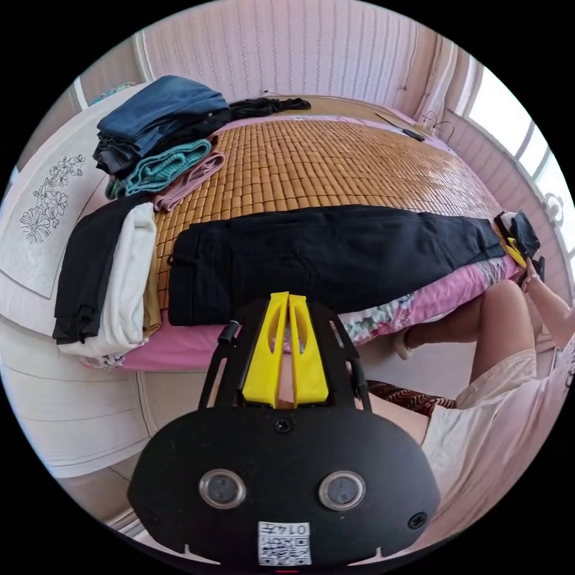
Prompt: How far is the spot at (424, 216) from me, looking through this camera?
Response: 39.6 cm.

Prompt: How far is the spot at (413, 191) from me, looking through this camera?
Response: 48.4 cm.

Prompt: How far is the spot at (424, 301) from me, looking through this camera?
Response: 35.3 cm.

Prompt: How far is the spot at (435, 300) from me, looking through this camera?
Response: 35.6 cm.

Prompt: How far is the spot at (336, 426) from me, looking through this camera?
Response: 4.5 cm.

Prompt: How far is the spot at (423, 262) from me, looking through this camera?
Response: 33.0 cm.

